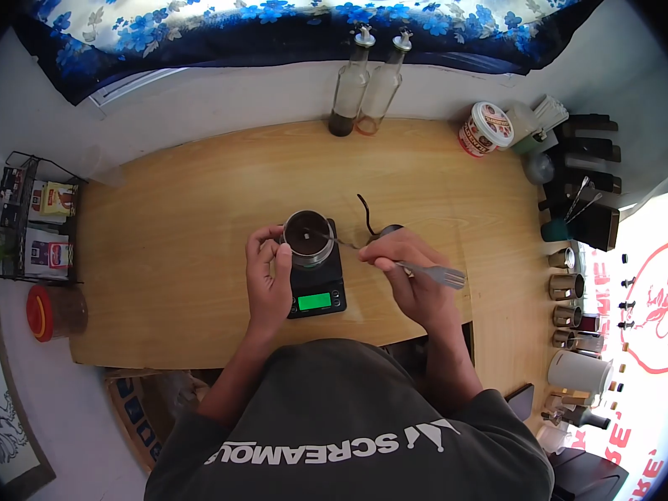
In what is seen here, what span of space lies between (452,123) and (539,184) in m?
0.371

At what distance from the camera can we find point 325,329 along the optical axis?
0.502 meters

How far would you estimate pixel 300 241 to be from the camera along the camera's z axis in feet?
1.198

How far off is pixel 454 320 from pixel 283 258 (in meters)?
0.226

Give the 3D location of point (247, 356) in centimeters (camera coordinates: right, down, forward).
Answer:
(-12.4, 15.2, 33.1)

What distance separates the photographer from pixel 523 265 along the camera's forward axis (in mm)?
593

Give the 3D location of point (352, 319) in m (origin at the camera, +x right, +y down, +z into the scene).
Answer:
(0.039, 0.142, 0.516)

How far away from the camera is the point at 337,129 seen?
56.1 cm

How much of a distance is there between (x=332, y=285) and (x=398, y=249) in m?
0.312

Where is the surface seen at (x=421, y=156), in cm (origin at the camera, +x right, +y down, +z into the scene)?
(22.6, -24.4, 60.7)

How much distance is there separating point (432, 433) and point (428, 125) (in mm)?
691

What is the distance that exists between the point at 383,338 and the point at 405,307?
0.936 feet

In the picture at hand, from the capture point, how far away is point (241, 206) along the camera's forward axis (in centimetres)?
53.6

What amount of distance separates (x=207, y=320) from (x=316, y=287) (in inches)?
9.86

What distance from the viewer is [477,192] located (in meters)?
0.608

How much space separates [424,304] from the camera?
0.807 feet

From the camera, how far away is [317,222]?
35.4 cm

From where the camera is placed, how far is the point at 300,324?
0.494 m
